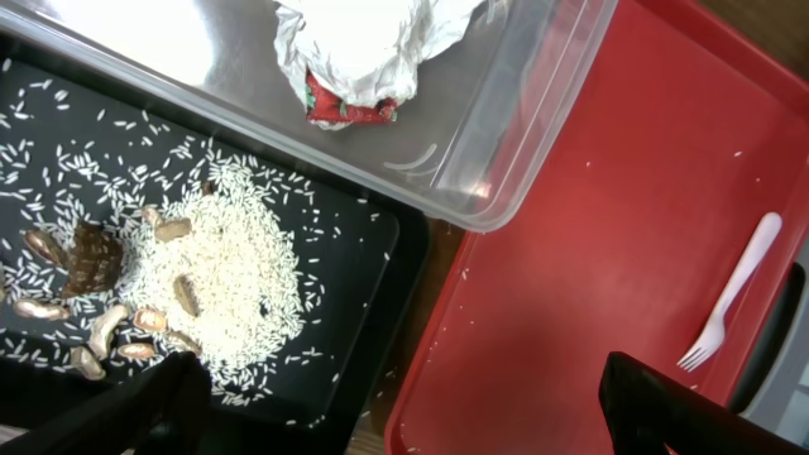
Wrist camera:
Would the tool's pointing direction hit within 2in of the black tray seen at x=369, y=293? True or false? Answer: false
What's the remaining forward stroke to the black tray seen at x=369, y=293 (inches)? Digits only. Answer: 7
Robot, is the white fork under 21in from your finger tips? True or false? Answer: true
Approach-axis distance from fingertips to the flat red tray seen at x=569, y=317, please. In inches, please. Digits only. Answer: 8
Is the flat red tray seen at x=569, y=317 sitting left or right of the fingertips? Answer: right
